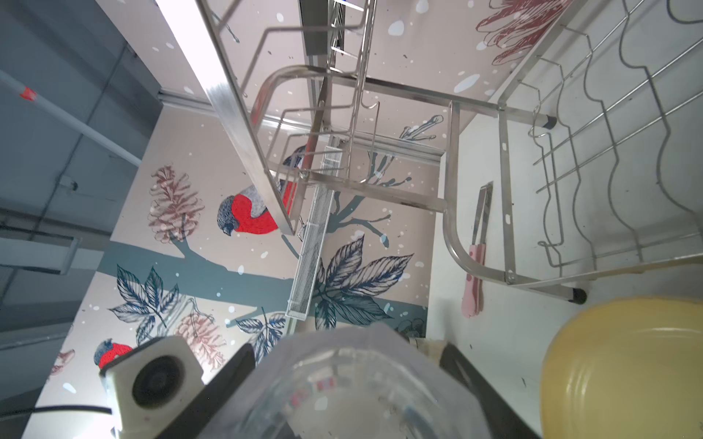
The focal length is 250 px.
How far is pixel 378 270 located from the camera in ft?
2.476

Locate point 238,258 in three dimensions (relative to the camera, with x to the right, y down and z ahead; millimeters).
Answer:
(-333, 119, 737)

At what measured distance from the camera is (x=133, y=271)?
0.704 metres

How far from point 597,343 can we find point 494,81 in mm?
532

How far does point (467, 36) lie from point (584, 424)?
567 mm

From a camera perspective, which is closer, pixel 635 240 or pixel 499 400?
pixel 499 400

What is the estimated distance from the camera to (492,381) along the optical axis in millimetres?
377

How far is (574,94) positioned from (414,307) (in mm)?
584

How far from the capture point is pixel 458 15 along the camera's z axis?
0.454 m

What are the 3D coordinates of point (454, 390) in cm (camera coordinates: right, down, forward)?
(3.0, 4.7, 7.1)

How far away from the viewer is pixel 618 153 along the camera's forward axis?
0.257m

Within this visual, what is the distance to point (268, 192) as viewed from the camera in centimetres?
16.8

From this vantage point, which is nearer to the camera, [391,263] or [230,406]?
[230,406]

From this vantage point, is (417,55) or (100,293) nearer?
(417,55)

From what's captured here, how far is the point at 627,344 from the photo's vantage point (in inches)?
7.44

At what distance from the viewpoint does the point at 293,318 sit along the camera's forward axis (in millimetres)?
685

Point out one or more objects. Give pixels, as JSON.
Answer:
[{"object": "clear tumbler", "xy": [361, 383]}]

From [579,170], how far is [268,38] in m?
0.640
